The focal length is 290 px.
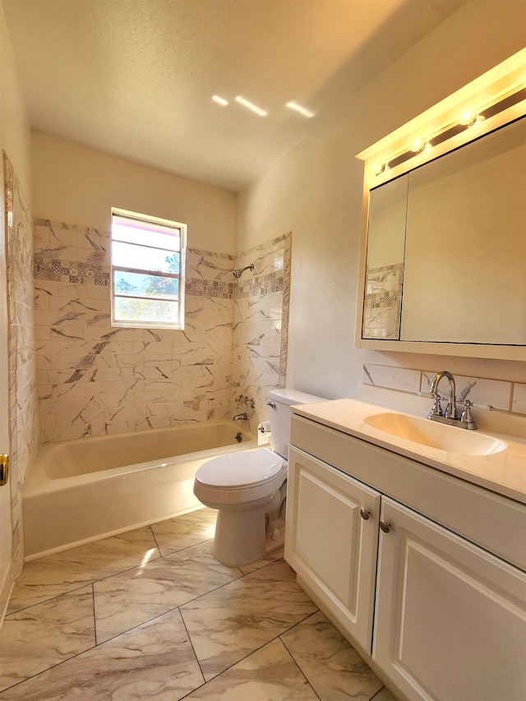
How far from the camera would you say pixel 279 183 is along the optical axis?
7.30ft

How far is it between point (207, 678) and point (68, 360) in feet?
6.64

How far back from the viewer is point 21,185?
5.39 feet

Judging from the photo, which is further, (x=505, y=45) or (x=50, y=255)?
(x=50, y=255)

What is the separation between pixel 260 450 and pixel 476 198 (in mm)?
1643

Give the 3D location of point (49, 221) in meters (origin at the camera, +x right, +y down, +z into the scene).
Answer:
(-1.52, -0.92, 2.07)

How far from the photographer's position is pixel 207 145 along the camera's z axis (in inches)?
82.1

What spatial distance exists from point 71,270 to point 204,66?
5.13 ft

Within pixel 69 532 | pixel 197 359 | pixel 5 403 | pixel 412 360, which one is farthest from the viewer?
pixel 197 359

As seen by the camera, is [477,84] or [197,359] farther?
[197,359]

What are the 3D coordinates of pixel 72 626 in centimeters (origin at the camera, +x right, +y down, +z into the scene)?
(-78, 113, 119)

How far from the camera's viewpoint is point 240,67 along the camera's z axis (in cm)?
146

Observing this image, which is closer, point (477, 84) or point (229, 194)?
point (477, 84)

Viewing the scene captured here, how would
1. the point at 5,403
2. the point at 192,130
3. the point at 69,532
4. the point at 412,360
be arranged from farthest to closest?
the point at 192,130, the point at 69,532, the point at 412,360, the point at 5,403

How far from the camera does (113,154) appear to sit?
2.25 m

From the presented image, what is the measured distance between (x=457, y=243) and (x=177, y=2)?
1.51 metres

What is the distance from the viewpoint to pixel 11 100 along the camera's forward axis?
1.41 meters

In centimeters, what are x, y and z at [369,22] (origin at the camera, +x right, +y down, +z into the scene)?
(45, -140, 124)

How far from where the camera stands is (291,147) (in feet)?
6.81

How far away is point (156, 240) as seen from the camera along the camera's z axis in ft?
8.46

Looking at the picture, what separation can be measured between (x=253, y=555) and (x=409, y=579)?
984 millimetres

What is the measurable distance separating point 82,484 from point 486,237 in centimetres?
229

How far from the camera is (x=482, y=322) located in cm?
111
